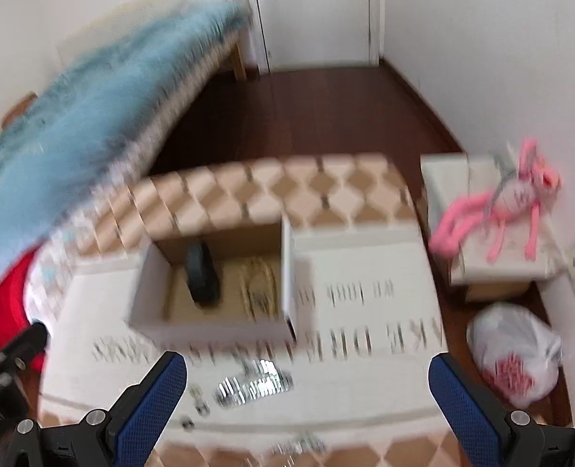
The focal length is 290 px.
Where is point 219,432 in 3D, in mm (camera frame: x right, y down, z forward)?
(-75, 204, 247)

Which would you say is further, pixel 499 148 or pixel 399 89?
pixel 399 89

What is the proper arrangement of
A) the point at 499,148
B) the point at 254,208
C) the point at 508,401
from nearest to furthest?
1. the point at 254,208
2. the point at 508,401
3. the point at 499,148

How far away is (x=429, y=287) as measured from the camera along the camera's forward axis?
0.32 m

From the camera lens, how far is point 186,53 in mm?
895

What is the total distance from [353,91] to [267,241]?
5.367 ft

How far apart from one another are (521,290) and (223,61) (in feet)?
7.60

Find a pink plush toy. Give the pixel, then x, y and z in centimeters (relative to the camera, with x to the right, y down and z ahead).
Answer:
(504, 204), at (57.5, -9.7, 62.6)

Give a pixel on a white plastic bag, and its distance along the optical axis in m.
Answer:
[518, 352], 0.474 m

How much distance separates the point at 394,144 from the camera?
49.12 inches

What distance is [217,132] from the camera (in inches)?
58.96

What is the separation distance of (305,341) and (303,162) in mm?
311

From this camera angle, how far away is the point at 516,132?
666mm

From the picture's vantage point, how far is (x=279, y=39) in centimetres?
186.1

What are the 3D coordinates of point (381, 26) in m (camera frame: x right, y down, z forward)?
(0.657, -1.595, 1.726)

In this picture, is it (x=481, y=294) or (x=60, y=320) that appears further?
(x=481, y=294)

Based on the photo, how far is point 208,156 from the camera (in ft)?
4.43

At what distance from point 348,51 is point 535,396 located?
235.8 centimetres

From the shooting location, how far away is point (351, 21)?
1715 millimetres

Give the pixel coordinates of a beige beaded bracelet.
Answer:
(257,288)

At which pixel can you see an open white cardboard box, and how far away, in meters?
(213,325), 0.259 meters
